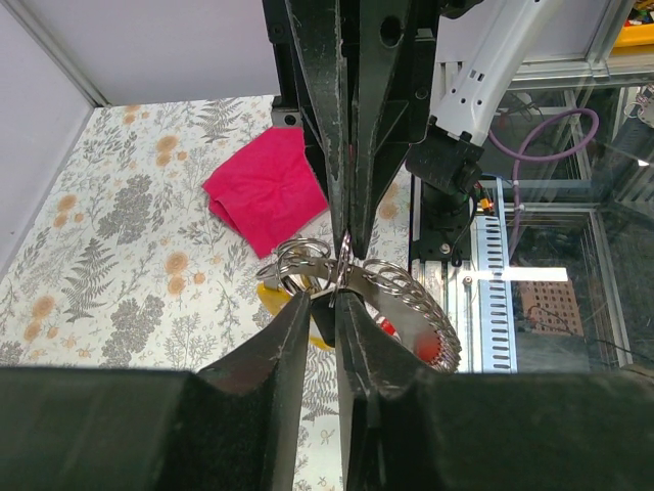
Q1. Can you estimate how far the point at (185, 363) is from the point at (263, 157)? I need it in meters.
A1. 0.353m

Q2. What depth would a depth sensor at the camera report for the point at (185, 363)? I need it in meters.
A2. 0.557m

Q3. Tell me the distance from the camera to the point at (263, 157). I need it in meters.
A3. 0.680m

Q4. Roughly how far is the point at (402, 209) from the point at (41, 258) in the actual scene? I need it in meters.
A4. 0.635m

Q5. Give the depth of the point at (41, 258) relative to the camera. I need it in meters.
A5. 0.699m

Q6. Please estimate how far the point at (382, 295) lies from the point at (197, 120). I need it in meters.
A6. 0.750m

